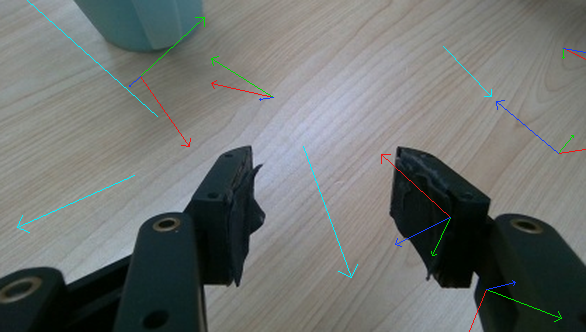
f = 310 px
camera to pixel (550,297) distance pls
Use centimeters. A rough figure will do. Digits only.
5

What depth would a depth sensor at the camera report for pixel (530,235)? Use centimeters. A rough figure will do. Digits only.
6

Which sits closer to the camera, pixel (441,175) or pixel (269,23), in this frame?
pixel (441,175)

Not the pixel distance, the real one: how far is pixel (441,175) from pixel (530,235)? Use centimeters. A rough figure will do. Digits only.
2

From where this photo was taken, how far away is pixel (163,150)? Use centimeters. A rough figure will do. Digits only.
17

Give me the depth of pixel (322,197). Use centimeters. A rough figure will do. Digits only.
17

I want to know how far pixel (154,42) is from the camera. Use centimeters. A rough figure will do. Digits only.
16

